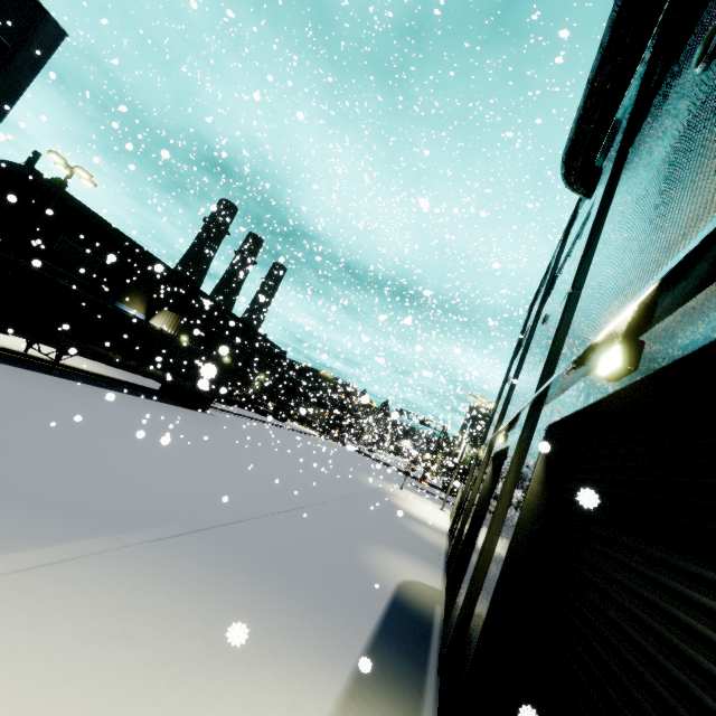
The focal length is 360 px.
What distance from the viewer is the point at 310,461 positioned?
1016 inches

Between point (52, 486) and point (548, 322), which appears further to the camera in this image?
point (548, 322)

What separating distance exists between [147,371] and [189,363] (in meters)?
2.95

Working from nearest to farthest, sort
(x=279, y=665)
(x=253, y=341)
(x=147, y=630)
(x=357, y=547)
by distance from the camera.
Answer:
(x=147, y=630)
(x=279, y=665)
(x=357, y=547)
(x=253, y=341)

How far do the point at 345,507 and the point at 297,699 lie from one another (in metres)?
11.1

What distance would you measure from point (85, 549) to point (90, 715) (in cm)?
256

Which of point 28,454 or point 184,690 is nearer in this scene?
point 184,690

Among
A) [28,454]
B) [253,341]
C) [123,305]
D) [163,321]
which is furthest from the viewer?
[253,341]

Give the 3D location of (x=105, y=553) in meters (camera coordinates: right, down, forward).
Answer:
(-3.66, 2.83, 5.20)

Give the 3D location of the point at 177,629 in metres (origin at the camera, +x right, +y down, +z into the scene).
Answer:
(-2.21, 3.32, 4.38)

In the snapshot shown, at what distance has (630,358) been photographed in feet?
9.94

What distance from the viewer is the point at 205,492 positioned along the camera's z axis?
33.6ft

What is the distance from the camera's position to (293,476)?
59.4 ft

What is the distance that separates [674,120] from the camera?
488 cm

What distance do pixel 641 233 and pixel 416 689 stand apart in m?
6.99

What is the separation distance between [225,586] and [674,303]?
6740mm

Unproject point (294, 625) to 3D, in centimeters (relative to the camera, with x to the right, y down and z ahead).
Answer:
(-97, 413, 552)

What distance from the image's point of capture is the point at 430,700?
5.16 meters

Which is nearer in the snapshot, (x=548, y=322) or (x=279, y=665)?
(x=279, y=665)

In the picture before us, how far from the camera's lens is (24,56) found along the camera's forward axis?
1673cm

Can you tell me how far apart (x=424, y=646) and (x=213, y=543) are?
14.5 ft

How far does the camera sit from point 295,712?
3979 millimetres

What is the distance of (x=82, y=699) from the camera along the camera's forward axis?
123 inches
